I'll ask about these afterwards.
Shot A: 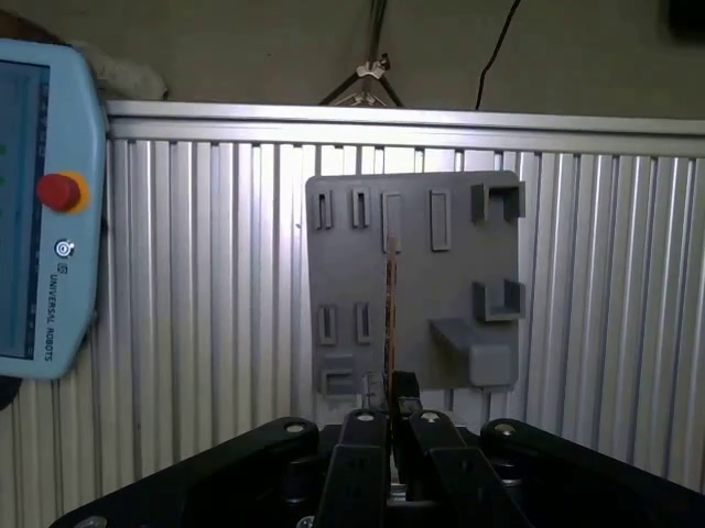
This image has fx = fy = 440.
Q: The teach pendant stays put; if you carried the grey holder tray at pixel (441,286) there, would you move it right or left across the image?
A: Left.
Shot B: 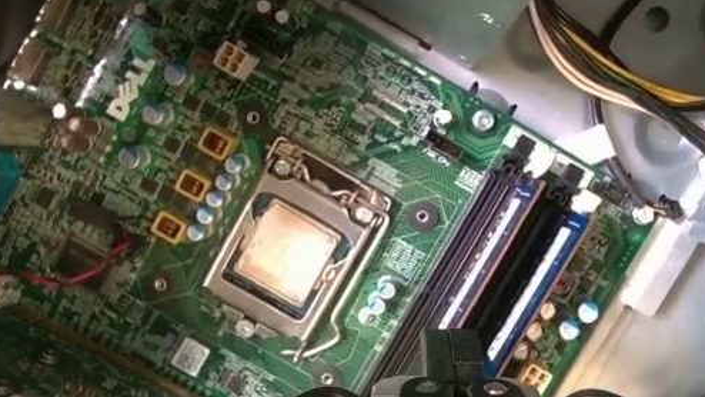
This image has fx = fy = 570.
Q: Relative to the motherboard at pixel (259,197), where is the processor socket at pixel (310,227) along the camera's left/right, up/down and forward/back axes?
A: Right by 2.0 centimetres, down by 1.1 centimetres, back by 0.0 centimetres.
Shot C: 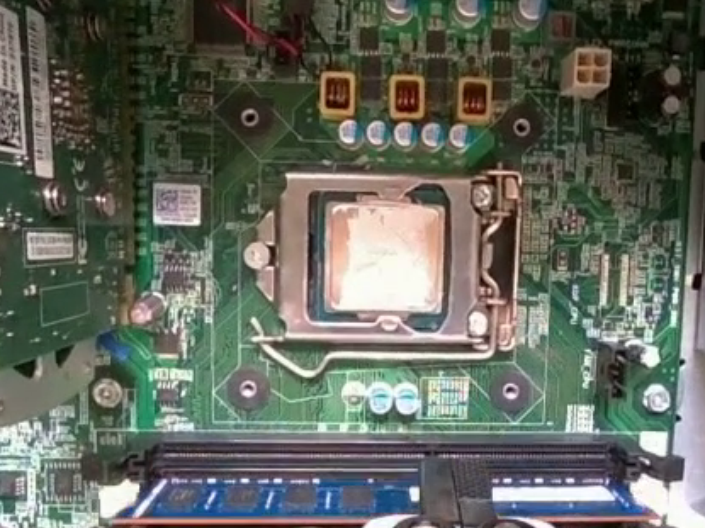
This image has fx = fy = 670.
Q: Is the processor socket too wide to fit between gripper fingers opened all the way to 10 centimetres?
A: No.
